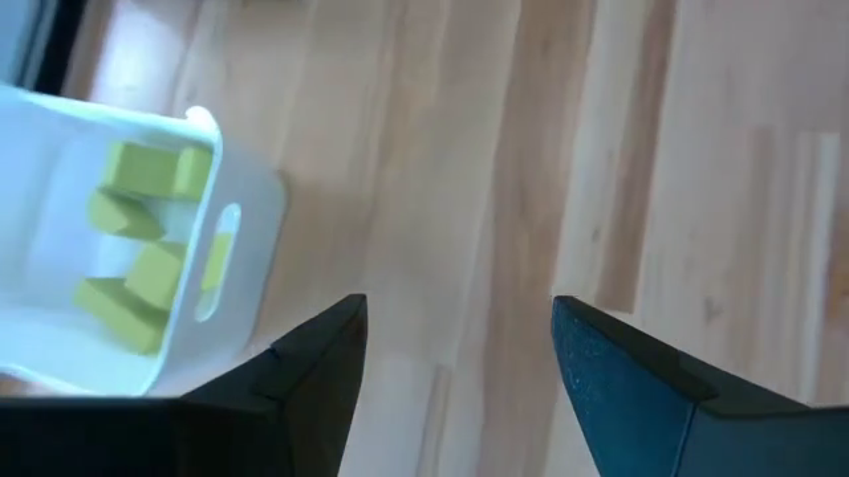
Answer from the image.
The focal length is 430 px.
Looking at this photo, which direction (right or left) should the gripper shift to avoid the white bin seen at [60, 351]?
right

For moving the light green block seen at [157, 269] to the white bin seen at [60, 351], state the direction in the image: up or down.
down

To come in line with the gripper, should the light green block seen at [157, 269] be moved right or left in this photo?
right

